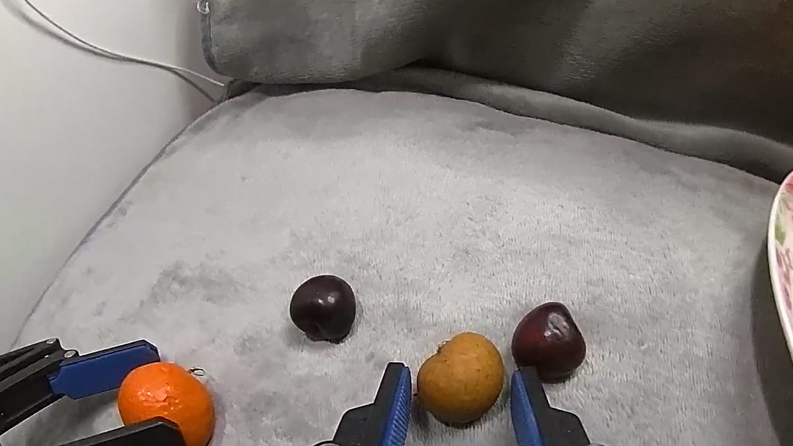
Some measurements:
1. If you kept only the pixel columns with index below width / 2, would the part of the flowered plate at (791, 210) still be visible?
no
2. To centre the flowered plate at (791, 210) in a zoomed-in view, which direction should the image itself be dragged, left or right?
left
